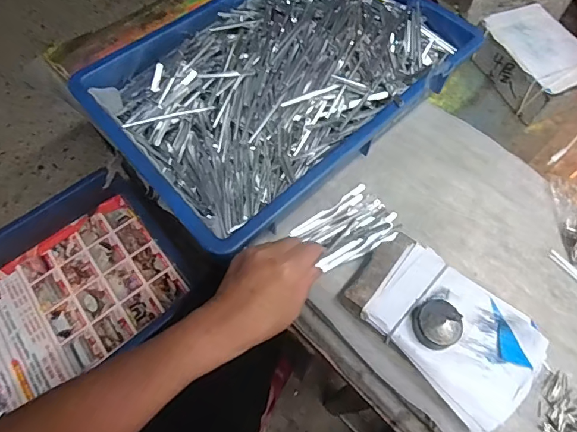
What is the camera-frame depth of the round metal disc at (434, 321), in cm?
37.9
